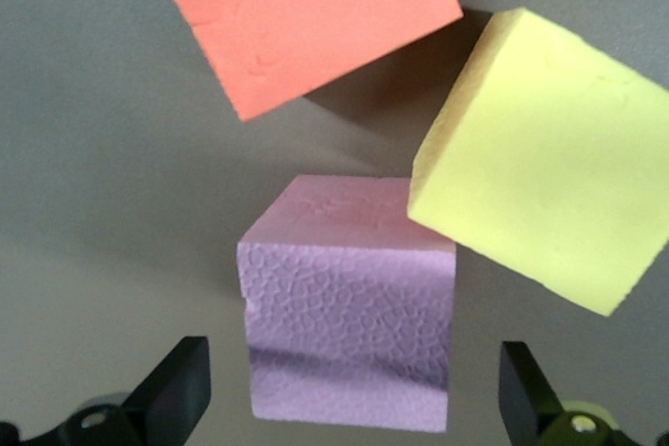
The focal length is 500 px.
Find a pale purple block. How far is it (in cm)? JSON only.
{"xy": [352, 301], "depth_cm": 13.6}
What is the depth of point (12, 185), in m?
0.207
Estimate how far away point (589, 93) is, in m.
0.118
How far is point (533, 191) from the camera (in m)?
0.126
